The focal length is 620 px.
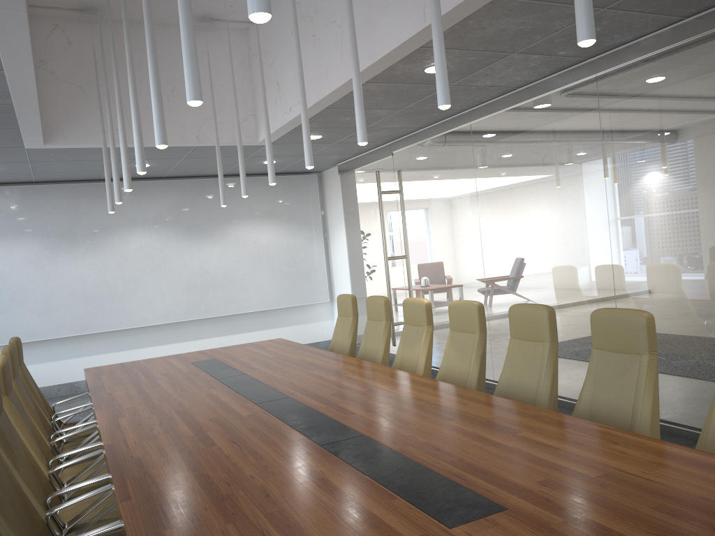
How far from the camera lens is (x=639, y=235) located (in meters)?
5.62

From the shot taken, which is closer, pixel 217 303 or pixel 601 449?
pixel 601 449

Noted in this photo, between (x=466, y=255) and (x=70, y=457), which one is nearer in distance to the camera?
(x=70, y=457)

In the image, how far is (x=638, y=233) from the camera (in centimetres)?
563

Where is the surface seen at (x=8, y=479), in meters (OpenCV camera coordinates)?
(-1.76, 1.07, 3.13)

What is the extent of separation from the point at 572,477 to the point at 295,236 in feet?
31.3

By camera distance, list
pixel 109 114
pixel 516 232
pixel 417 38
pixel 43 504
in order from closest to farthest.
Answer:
pixel 43 504 → pixel 417 38 → pixel 109 114 → pixel 516 232

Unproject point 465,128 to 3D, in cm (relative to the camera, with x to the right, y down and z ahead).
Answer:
(136, -175, 778)

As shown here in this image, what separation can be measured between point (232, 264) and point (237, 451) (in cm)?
811

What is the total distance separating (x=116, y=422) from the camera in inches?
167

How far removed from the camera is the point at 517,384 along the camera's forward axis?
4473 mm

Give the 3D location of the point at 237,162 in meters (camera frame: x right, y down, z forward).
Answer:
(-1.92, -1.70, 9.93)

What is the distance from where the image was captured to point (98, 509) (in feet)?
12.8

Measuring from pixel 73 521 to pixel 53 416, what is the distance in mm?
2390

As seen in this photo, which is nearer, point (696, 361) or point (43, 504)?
point (43, 504)

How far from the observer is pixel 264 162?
10133 mm

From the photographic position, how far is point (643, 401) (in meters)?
3.51

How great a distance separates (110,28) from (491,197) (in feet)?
14.6

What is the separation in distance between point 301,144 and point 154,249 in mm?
3538

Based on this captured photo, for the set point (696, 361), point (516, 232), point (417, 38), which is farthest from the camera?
point (516, 232)

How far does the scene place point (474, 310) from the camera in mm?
5016

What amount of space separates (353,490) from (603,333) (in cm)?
201

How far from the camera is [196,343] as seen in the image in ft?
36.5
